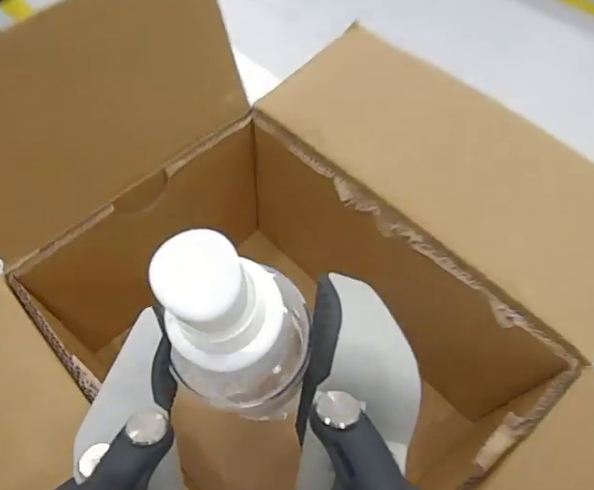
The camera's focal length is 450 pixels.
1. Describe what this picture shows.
A two-fingered gripper holds a clear bottle with a white top over an open cardboard box.
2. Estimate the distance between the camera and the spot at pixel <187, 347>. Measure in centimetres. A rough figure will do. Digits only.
10
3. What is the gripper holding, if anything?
A clear bottle with a white top
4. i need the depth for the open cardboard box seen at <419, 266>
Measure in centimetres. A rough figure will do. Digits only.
33
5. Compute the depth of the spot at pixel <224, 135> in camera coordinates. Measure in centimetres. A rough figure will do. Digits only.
37
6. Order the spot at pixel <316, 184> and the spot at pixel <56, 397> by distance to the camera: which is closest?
spot at pixel <56, 397>
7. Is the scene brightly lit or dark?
Brightly lit
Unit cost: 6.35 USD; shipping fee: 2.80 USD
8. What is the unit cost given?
The unit cost is 6.35 USD.
